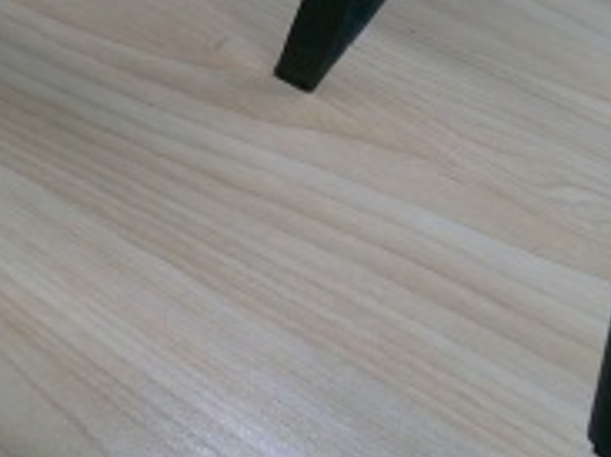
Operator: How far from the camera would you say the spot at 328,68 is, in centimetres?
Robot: 24.8
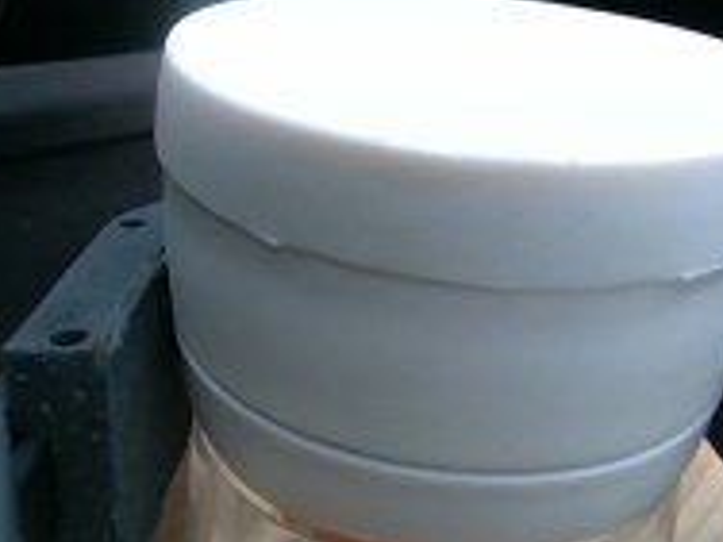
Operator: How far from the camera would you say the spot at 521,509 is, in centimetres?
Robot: 6.8
